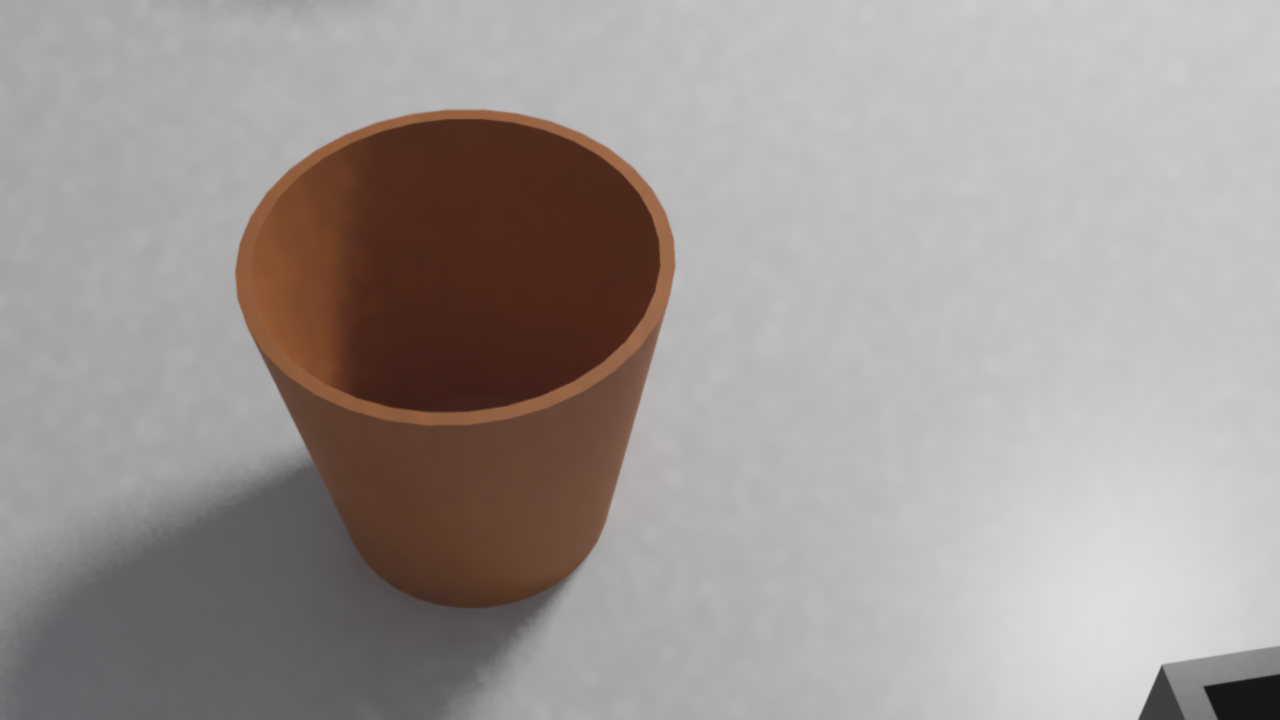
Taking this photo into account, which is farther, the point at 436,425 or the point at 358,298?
the point at 358,298

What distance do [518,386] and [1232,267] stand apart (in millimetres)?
188

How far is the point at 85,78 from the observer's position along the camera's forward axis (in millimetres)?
517

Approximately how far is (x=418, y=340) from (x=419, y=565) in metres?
0.059

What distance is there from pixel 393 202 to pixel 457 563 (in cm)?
7.9

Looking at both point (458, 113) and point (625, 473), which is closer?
point (458, 113)

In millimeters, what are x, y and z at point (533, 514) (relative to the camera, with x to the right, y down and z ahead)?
(-22, 31, 373)

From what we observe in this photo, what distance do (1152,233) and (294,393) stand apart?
9.61 inches

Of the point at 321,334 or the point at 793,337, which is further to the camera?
the point at 793,337

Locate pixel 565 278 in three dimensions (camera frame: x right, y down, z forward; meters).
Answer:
(-0.016, -0.018, 0.408)

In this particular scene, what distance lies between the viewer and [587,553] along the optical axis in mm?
411

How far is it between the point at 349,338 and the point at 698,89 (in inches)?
6.05

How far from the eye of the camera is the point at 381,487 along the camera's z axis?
0.362 metres

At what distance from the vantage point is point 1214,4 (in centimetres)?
54.6

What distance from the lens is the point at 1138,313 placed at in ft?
1.523

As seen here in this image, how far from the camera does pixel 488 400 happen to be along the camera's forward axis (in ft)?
1.435

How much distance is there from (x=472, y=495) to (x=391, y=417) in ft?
0.100

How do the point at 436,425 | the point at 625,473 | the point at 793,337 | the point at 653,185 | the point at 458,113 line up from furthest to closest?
the point at 653,185, the point at 793,337, the point at 625,473, the point at 458,113, the point at 436,425

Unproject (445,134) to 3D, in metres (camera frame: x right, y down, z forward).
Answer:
(-0.041, -0.048, 0.392)

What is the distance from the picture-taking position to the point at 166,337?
45.4 centimetres

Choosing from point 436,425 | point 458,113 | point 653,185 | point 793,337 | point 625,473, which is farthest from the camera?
point 653,185

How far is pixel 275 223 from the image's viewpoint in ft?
1.225

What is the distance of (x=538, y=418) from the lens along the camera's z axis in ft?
1.117
